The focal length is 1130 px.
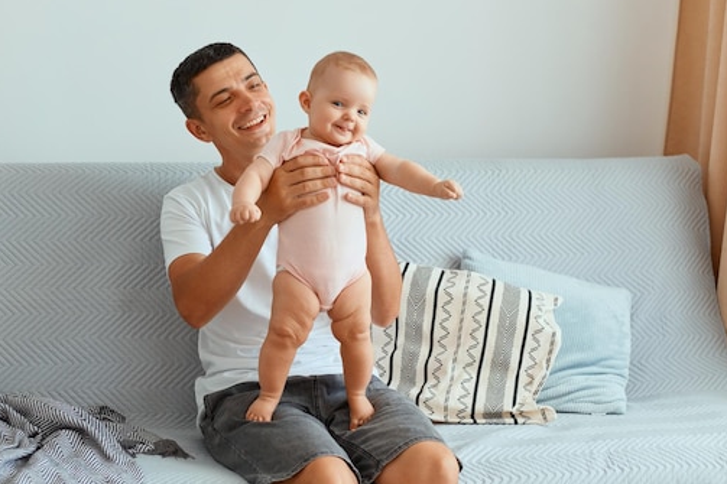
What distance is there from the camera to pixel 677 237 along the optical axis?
2504mm

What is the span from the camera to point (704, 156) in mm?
2650

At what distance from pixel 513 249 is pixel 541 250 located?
6cm

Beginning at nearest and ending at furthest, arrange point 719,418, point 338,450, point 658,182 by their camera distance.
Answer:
point 338,450
point 719,418
point 658,182

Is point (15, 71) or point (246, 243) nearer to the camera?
point (246, 243)

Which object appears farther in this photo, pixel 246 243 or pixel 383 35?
pixel 383 35

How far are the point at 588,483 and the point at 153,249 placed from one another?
955 mm

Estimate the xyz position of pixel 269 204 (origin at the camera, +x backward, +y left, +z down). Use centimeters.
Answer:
(-175, 15, -6)

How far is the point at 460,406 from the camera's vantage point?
2.17m

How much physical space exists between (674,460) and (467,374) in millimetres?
446

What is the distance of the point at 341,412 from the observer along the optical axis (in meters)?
1.88

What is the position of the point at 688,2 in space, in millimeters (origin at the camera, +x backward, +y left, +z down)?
(-2779, -792, -584)

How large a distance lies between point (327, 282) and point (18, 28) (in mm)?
1117

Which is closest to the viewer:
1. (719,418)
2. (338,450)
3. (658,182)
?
(338,450)

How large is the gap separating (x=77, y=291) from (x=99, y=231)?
0.41 feet

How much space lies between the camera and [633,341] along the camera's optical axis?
2.40 metres

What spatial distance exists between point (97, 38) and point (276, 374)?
3.47ft

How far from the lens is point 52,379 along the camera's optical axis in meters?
2.16

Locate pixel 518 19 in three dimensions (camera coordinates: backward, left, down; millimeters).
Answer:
(-2717, -370, -533)

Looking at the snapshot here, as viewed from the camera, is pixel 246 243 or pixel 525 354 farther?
pixel 525 354

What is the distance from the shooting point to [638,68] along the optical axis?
2819 mm

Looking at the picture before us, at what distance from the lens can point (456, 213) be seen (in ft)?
7.88

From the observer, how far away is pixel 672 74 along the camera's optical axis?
2839mm
